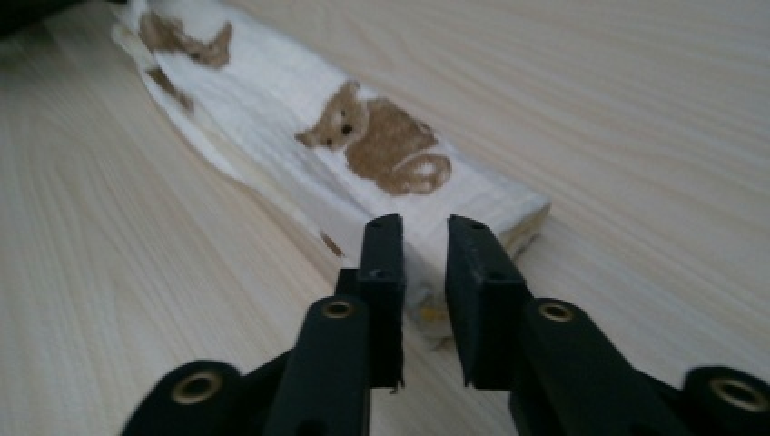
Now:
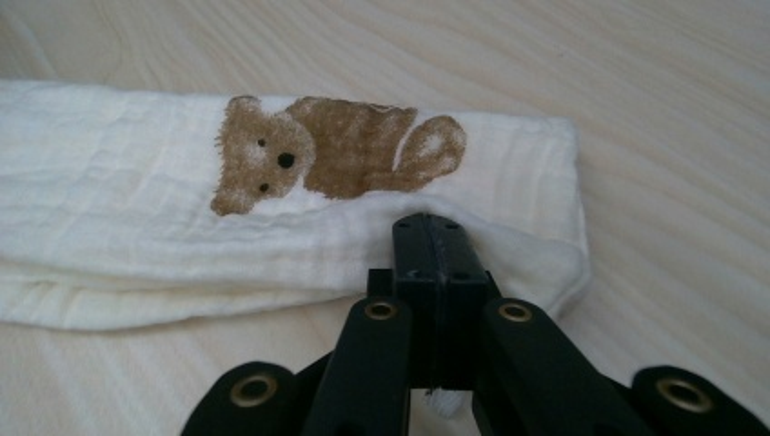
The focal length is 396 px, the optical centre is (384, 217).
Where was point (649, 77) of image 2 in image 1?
out of view
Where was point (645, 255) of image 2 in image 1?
[619, 31]
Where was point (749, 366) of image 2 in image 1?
[679, 61]
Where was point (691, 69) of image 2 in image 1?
out of view
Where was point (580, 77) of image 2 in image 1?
out of view
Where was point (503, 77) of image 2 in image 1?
out of view
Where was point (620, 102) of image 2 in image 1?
out of view
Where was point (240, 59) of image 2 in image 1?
out of view
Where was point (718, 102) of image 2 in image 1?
out of view
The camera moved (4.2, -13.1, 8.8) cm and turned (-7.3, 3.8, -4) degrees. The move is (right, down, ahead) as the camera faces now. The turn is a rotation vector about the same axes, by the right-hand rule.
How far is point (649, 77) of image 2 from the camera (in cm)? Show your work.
Same point in image 1: out of view, so can't triangulate
Estimated depth ~ 15.3 cm
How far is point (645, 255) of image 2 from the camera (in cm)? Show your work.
Same point in image 1: (619, 31)
Lens distortion: small
Corrected for the turn = (619, 31) rotated by (7.3, -3.8, 4) degrees = (613, -9)
Parallax in y = -9 - 255 = -264 px
Pixels from centre = -9 - 217 = -226 px
Depth = (focal length * move down - pixels from centre * move ahead) / parallax = (396 * (-13.1) - (-226) * 8.8) / (-264) = (-5187.6 - (-1988.8)) / (-264) = -3198.8 / (-264) = 12.1 cm
